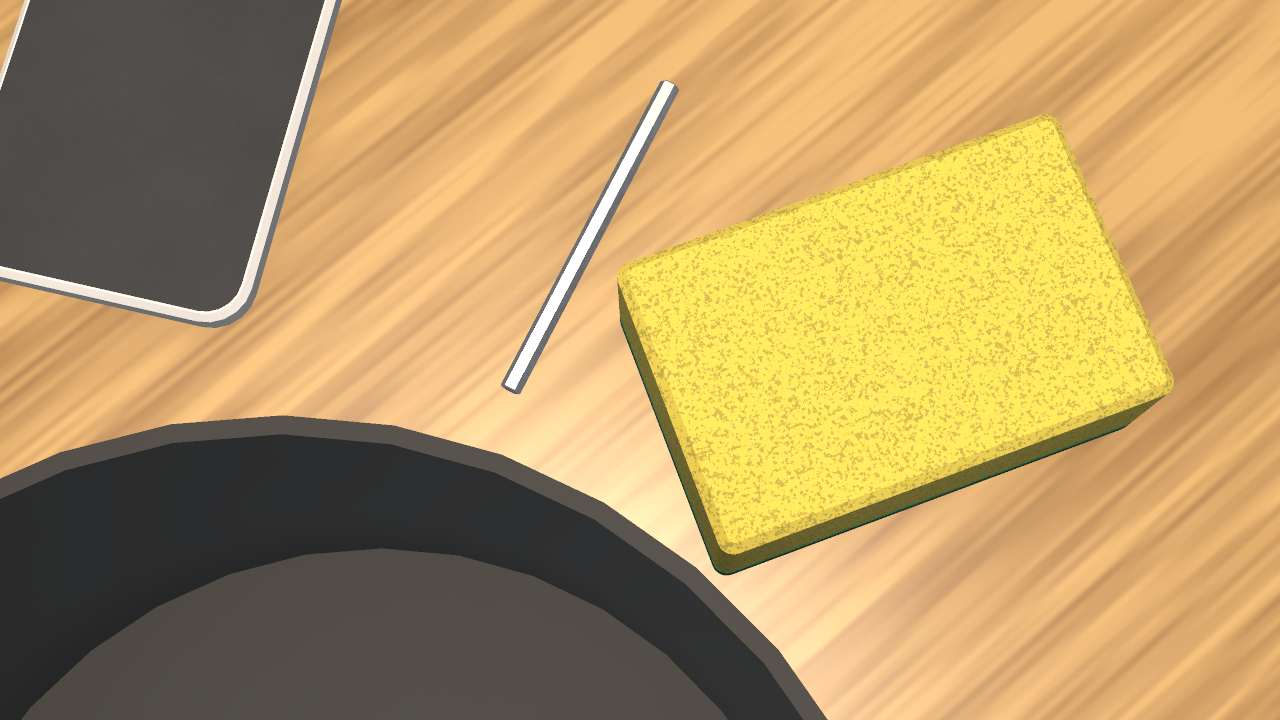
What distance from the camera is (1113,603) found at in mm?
396

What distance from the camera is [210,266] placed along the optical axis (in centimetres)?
40.6

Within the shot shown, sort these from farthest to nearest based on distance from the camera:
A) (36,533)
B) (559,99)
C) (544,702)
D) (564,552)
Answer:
(559,99) > (544,702) > (564,552) > (36,533)

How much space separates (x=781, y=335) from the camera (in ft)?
1.218

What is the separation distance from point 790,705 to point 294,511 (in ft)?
0.371

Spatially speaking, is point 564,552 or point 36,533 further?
point 564,552

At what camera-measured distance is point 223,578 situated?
39.4cm

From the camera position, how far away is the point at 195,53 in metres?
0.417

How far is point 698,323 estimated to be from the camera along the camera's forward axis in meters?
0.372

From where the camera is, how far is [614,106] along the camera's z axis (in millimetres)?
423

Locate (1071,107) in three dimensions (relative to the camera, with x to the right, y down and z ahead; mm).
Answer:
(98, -57, 422)

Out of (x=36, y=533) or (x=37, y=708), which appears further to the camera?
(x=37, y=708)

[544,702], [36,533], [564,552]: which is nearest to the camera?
[36,533]

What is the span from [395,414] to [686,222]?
77 mm

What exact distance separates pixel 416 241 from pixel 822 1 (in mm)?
108

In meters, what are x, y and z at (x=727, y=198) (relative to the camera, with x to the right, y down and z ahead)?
(0.020, -0.036, 0.417)

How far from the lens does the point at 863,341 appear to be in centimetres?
37.1

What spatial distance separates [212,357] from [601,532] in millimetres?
149

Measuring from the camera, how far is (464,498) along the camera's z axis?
1.047ft

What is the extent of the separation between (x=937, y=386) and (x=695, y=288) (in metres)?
0.052

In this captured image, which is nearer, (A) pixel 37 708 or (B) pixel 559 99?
(A) pixel 37 708

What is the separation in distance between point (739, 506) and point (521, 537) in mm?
46

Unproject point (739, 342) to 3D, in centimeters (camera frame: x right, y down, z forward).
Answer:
(2.0, -0.3, 37.1)
